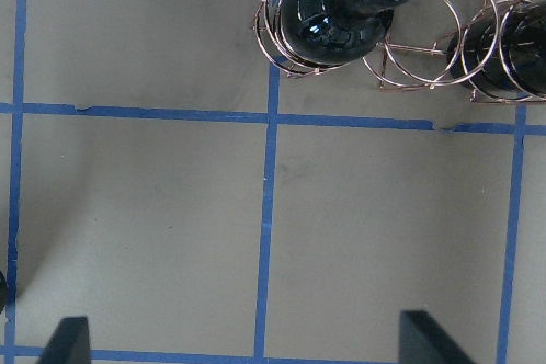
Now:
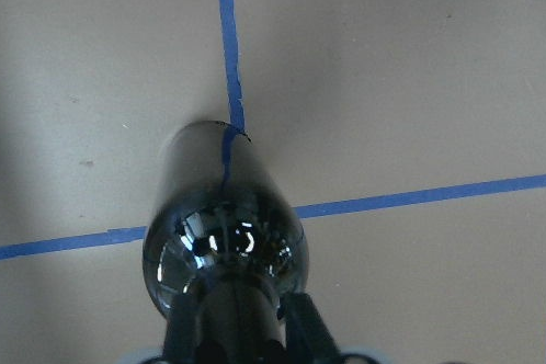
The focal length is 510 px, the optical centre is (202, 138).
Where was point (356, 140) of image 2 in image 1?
[95, 303]
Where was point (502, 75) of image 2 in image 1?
[206, 275]
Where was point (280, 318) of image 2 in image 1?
moved
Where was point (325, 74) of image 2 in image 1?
[77, 251]
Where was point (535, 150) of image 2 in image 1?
[230, 336]
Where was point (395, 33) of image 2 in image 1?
[129, 231]
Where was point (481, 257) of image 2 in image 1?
out of view
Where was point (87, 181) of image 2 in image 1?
out of view
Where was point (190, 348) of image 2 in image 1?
on the gripper
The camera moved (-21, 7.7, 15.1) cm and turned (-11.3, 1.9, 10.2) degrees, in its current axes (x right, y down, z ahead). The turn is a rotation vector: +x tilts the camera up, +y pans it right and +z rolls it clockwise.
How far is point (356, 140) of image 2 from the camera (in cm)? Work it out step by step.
Same point in image 1: (95, 303)
Lens distortion: small
With the camera's turn undone = (95, 303) rotated by (11.3, -1.9, -10.2) degrees = (104, 215)
Shift in x = 104 - 356 = -252 px
Pixels from centre = 104 - 202 = -98 px
Depth = (focal length × move right - pixels from centre × move ahead) / shift = (510 × (-21) - (-98) × 15.1) / (-252) = (-10710 - (-1479.8)) / (-252) = -9230.2 / (-252) = 36.6 cm
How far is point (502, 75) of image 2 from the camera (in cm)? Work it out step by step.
Same point in image 1: (206, 275)
Lens distortion: small
With the camera's turn undone = (206, 275) rotated by (11.3, -1.9, -10.2) degrees = (204, 171)
Shift in x = 204 - 502 = -298 px
Pixels from centre = 204 - 202 = 2 px
Depth = (focal length × move right - pixels from centre × move ahead) / shift = (510 × (-21) - 2 × 15.1) / (-298) = (-10710 - 30.2) / (-298) = -10740.2 / (-298) = 36.0 cm
